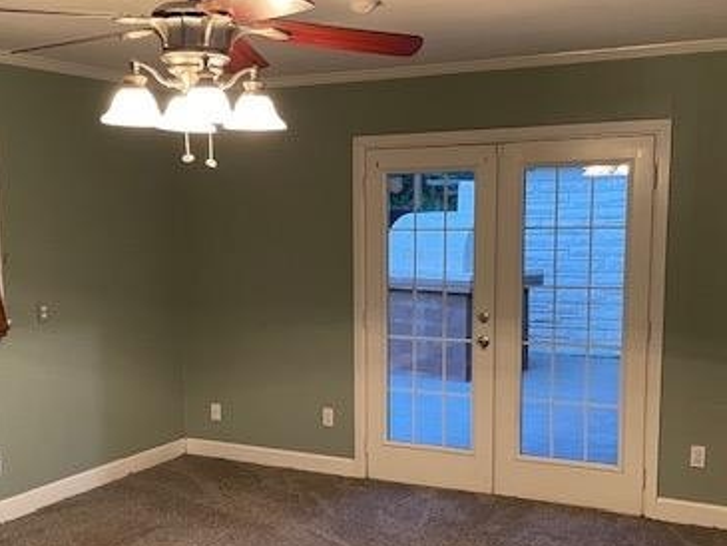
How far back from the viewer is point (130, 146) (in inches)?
214

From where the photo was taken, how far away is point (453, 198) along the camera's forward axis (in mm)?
5109

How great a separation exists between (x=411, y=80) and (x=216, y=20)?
2.88 metres

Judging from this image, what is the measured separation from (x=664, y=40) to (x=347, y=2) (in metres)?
1.71

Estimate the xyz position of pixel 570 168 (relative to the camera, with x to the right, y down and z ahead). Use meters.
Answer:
(1.02, -0.51, 4.83)

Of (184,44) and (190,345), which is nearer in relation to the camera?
(184,44)

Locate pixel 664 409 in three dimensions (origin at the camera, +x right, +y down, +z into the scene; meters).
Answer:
(1.46, 0.67, 4.71)

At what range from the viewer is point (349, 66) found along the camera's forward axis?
199 inches

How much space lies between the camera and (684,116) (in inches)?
181

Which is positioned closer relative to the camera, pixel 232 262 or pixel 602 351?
pixel 602 351

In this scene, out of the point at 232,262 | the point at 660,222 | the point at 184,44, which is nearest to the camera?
the point at 184,44

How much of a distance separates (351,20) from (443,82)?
4.41 ft

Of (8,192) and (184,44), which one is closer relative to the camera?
(184,44)

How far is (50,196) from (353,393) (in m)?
1.97

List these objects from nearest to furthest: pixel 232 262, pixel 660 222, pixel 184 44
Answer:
pixel 184 44 < pixel 660 222 < pixel 232 262

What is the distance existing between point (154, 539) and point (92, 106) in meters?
2.32

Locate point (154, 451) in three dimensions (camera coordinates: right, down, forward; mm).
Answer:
(-1259, 1072, 5641)

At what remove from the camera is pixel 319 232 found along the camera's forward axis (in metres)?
5.45

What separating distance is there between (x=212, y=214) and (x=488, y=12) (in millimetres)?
2511

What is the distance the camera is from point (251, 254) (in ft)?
18.5

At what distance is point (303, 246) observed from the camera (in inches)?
216

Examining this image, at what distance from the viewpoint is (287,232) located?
553cm

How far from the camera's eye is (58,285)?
195 inches
